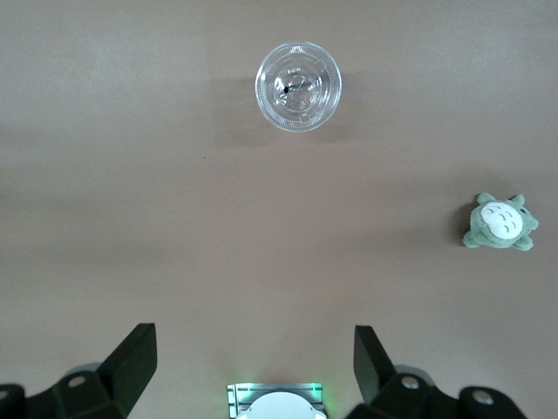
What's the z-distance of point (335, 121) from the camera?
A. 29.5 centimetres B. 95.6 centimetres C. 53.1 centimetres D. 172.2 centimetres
C
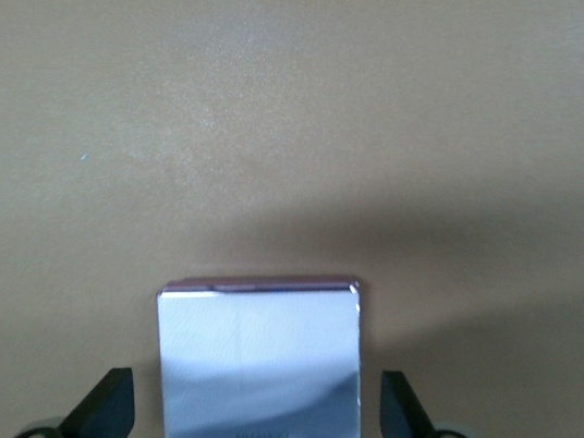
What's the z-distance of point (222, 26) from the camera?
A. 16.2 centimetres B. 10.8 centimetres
A
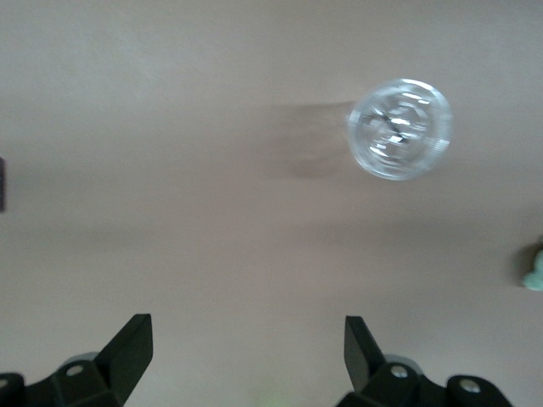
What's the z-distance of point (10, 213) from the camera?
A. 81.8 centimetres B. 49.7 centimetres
B
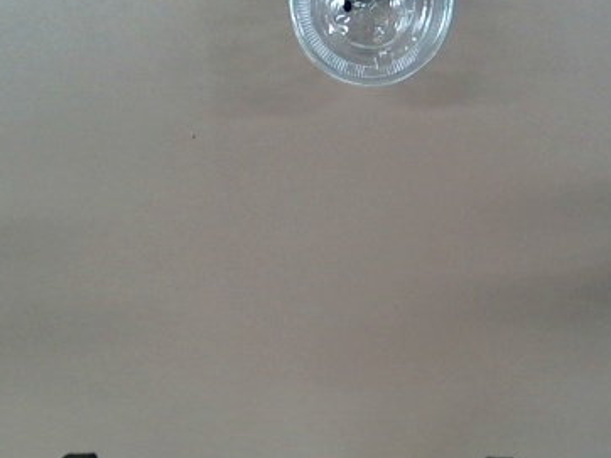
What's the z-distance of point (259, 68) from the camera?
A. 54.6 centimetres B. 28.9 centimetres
A
